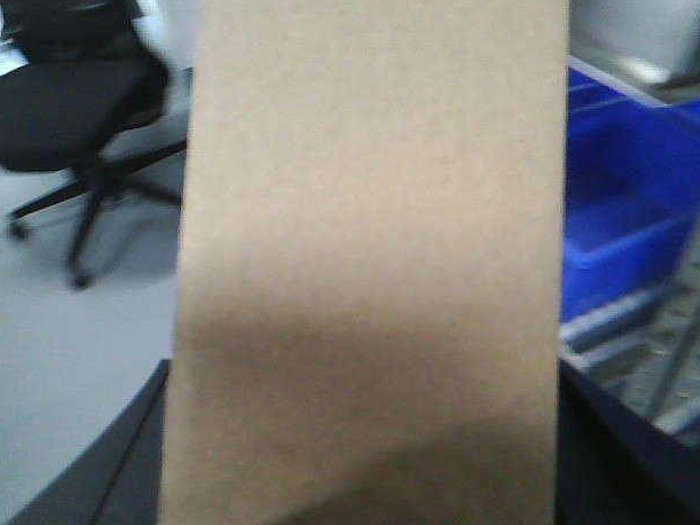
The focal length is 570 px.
Query: Give the depth of the surface at (277,451) relative to the camera. Roughly is fine. Reply in plain English.
Result: The surface at (277,451) sits 8 centimetres from the camera.
Query: I'm trying to tell which is farther from the camera, the surface at (259,208) or the surface at (45,423). Reply in plain English.
Result: Checking the surface at (259,208) against the surface at (45,423), the farther from the camera turns out to be the surface at (45,423).
Query: Is the cardboard box located at (369,213) less than 4 centimetres from the camera? Yes or no?
Result: No
Query: How much distance separates the camera from the surface at (175,414)? Roughly is fine. Reply in plain English.
Result: From the viewpoint of this photo, the surface at (175,414) is 8 centimetres away.
Query: How far does the cardboard box located at (369,213) sit from the surface at (45,423)? Roughly is fine. Reply in plain English.
Result: Between the surface at (45,423) and the cardboard box located at (369,213), the distance is 142 centimetres.
Query: For this image, is the surface at (643,439) less than 4 centimetres away from the camera? Yes or no?
Result: No
